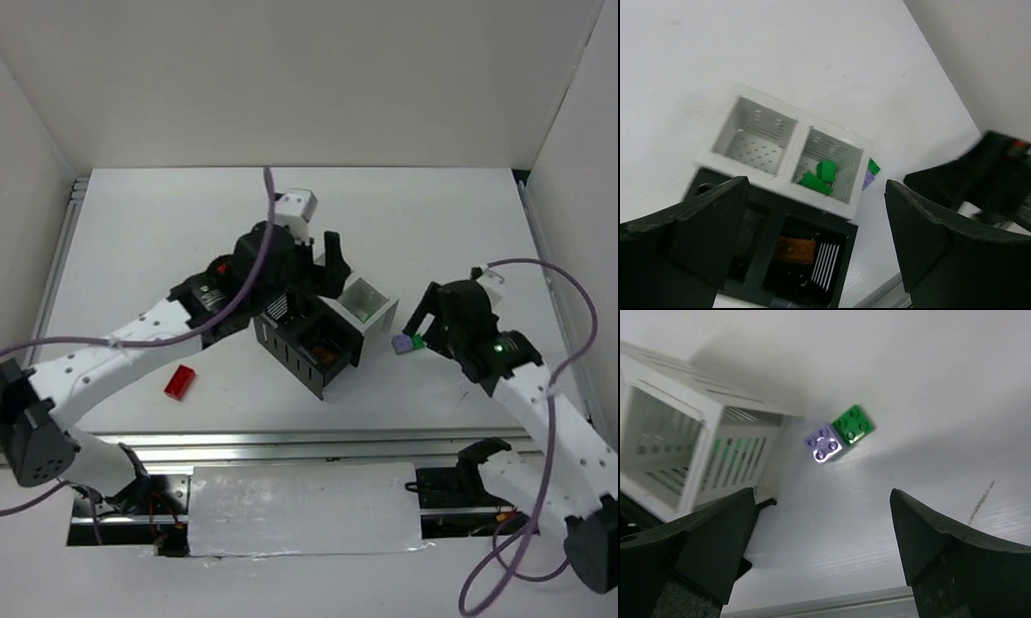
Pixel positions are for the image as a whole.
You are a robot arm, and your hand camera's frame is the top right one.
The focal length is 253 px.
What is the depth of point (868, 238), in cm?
42.9
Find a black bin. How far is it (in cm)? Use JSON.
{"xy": [846, 238], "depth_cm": 28.3}
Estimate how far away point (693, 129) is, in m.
0.39
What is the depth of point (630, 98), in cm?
37.2
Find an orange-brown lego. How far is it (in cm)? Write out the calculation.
Location: (794, 249)
Edge pixels: (792, 262), (795, 238)
Size in pixels = √((795 - 792)² + (262 - 238)²) = 24 px
True size ≈ 3.3 cm
Depth = focal length × true size / size in pixels = 253 × 3.3 / 24 = 34.8 cm
